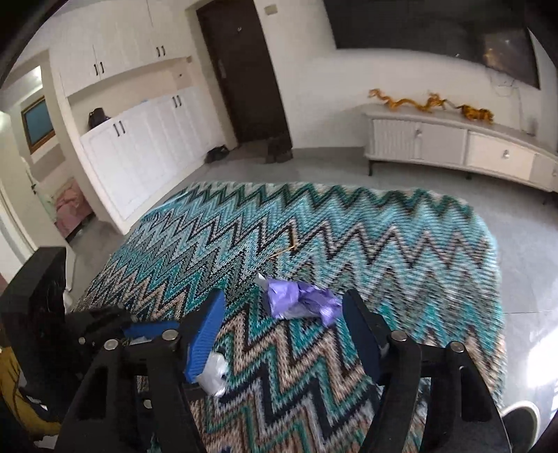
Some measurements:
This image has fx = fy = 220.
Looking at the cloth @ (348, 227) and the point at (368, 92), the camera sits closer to the cloth @ (348, 227).
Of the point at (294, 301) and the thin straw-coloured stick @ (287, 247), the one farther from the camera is the thin straw-coloured stick @ (287, 247).
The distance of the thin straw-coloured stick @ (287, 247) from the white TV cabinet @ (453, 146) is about 126.6 cm.
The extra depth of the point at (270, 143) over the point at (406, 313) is 165.1 cm.
